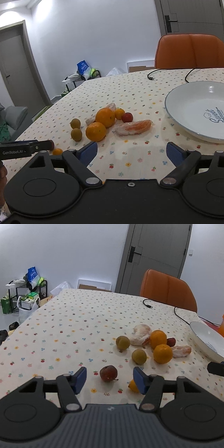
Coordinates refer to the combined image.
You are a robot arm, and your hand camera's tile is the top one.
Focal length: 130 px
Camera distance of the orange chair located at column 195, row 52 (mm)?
598mm
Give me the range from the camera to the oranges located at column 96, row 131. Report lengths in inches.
9.2in
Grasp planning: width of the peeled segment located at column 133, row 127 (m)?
0.025m
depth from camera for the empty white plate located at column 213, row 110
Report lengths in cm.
24.7cm
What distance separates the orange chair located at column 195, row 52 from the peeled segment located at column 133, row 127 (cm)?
61.0cm
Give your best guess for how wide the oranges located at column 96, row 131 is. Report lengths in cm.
3.7cm
